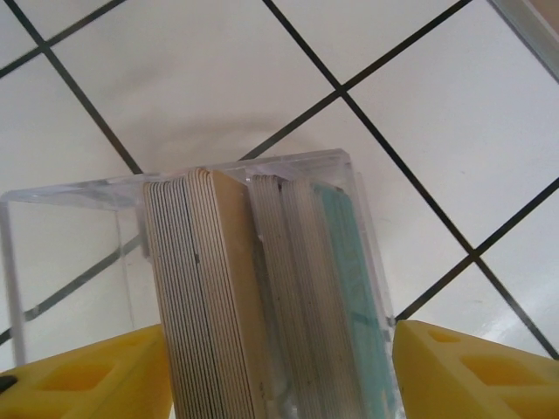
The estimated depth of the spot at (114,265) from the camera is 5.9 in.
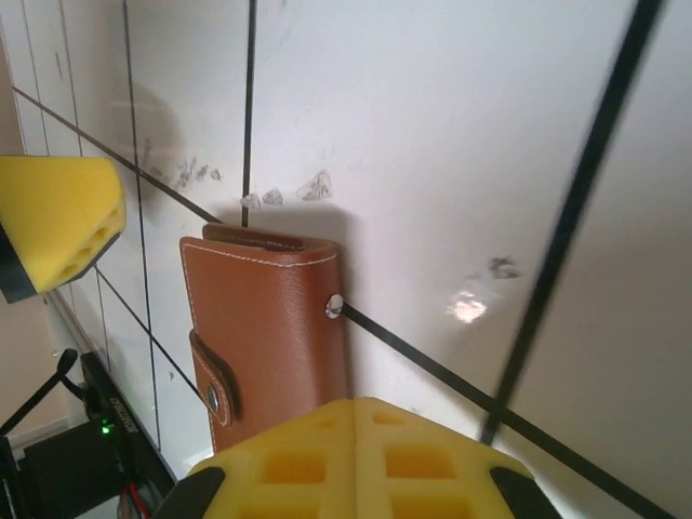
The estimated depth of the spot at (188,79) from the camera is 6.1 in.
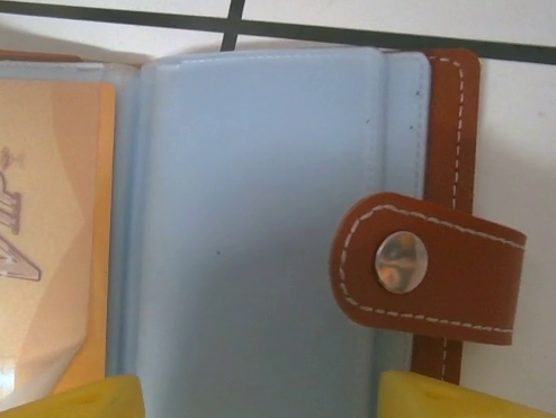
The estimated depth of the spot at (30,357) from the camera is 4.1 in.
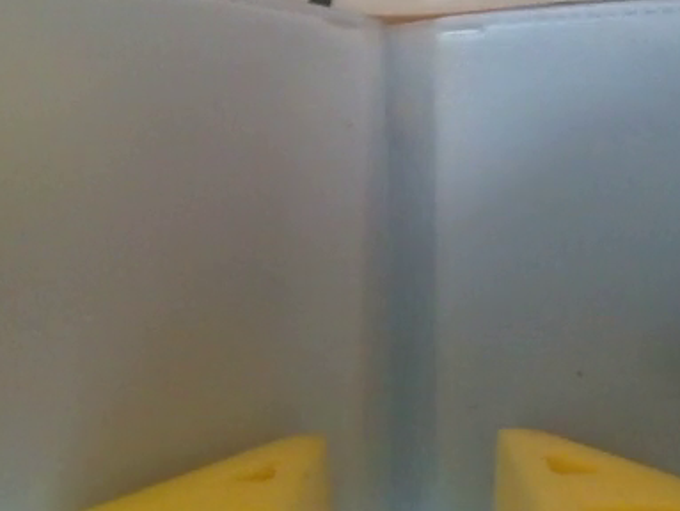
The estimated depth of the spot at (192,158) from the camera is 3.2 in.
